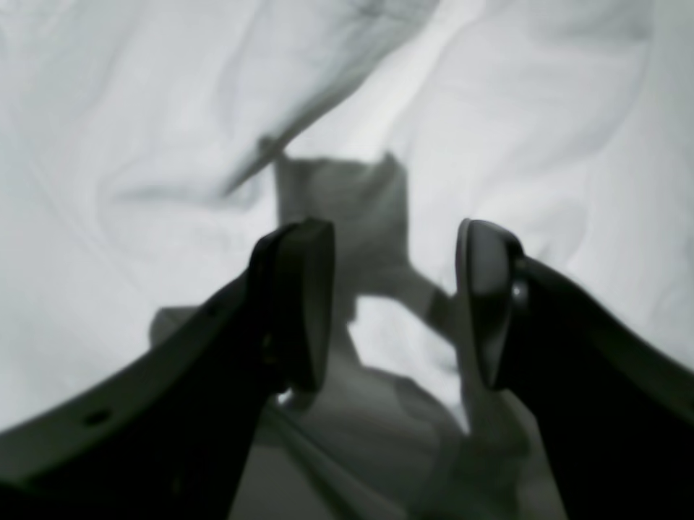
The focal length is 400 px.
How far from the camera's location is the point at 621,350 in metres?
0.060

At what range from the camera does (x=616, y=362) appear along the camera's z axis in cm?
5.7

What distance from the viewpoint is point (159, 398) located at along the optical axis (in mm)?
61

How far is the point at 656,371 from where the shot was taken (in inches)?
2.15

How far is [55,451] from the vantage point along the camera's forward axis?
0.165 ft

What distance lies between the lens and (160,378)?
0.214 ft

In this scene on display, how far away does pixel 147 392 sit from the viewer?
6.2 centimetres

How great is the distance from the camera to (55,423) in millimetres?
57
